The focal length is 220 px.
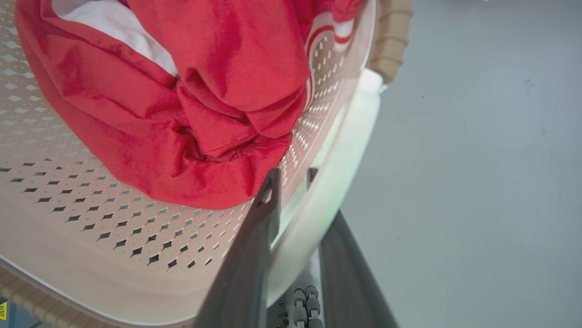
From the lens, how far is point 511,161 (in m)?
0.42

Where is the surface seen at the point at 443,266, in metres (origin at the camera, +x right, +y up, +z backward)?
(0.277, -0.188, -0.389)

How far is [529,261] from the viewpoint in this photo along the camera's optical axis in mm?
387

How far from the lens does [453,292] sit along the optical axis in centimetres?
38.9

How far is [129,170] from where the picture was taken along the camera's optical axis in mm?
200

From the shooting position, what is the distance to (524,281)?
1.249 feet

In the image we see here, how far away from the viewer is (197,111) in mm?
186

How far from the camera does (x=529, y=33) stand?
41.7 cm

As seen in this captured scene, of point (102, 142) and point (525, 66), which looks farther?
point (525, 66)

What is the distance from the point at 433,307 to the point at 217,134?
46.5 cm

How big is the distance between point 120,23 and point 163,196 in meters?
0.16

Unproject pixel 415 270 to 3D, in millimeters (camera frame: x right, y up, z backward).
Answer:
(218, -188, -377)

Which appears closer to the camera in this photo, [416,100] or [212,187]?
[212,187]

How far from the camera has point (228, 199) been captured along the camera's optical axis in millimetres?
204

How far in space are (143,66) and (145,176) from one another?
0.318 feet

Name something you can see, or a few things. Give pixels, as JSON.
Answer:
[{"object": "garment", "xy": [181, 113]}, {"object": "basket wall", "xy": [91, 228]}]

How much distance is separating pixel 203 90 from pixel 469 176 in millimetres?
488
